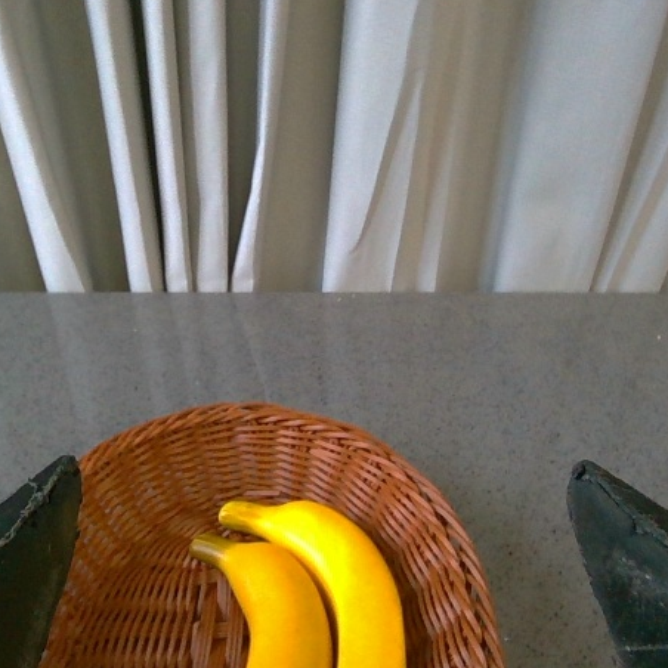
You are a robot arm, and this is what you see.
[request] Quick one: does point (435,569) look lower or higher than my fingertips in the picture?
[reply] lower
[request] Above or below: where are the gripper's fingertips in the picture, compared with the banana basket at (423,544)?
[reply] above
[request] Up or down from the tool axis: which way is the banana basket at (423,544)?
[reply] down
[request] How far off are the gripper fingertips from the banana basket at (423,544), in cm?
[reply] ~24.0 cm
